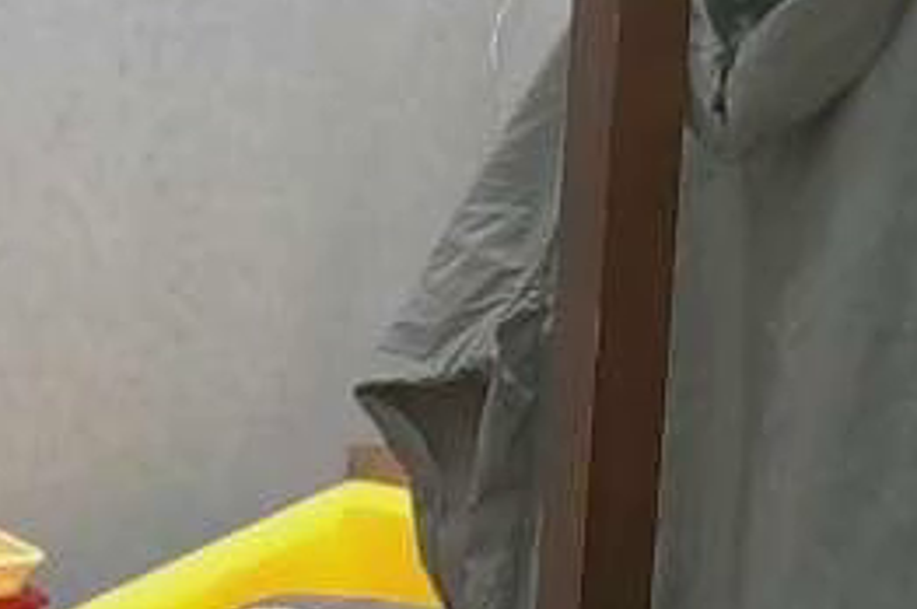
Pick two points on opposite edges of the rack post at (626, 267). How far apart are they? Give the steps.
Physical size ≈ 4.5 cm
Edges: (557, 263), (669, 270)
Apparent size = sqrt((669 - 557)^2 + (270 - 263)^2) = 112 px
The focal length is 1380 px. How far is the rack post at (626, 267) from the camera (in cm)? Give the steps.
Depth = focal length * physical size / apparent size = 1380 * 4.5 / 112 = 55.4 cm
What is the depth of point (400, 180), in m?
2.682
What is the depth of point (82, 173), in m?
2.195
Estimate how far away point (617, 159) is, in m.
0.548
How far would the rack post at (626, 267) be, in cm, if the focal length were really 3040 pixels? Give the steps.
Depth = focal length * physical size / apparent size = 3040 * 4.5 / 112 = 122.1 cm
